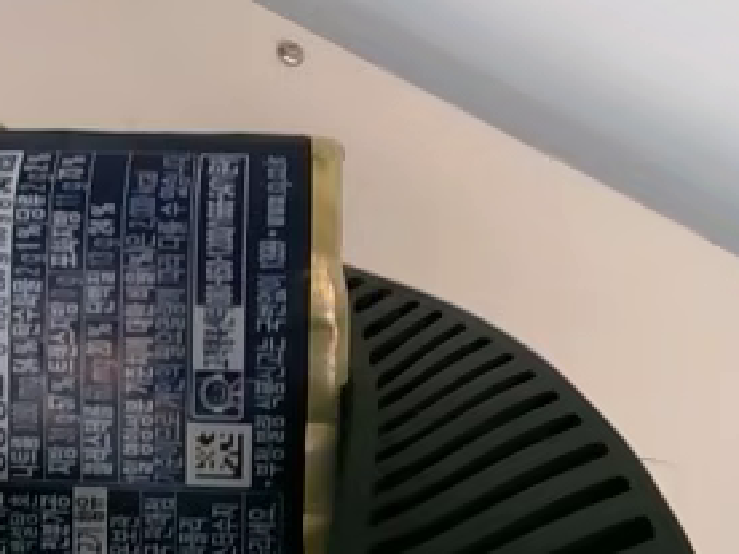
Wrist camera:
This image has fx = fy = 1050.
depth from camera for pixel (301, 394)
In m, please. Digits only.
0.107
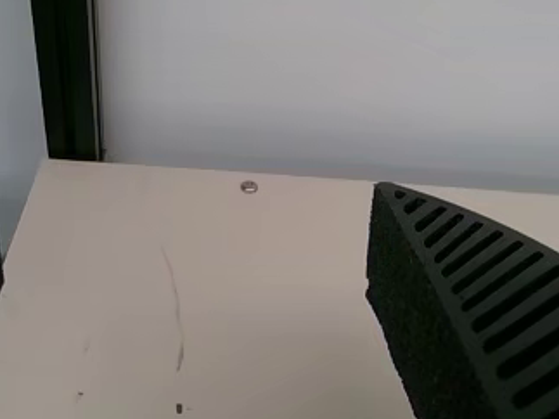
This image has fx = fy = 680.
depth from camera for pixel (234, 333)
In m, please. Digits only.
0.433
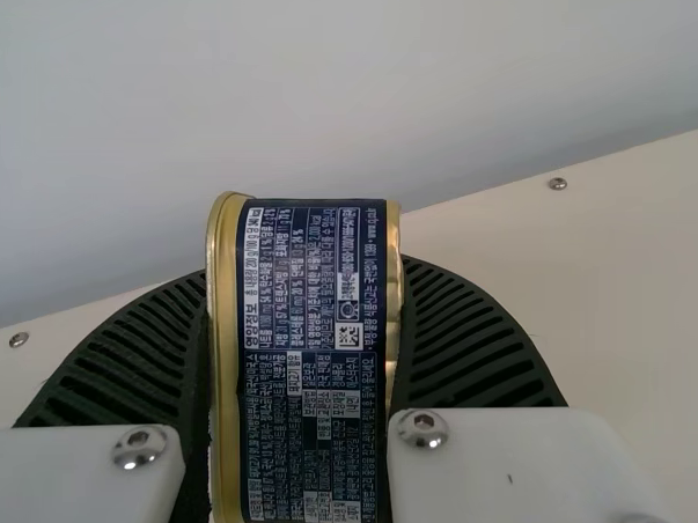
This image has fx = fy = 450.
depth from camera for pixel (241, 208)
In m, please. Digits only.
0.108
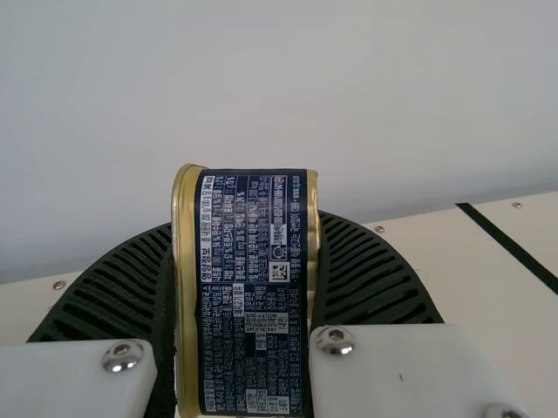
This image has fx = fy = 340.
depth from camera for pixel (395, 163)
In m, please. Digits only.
0.526
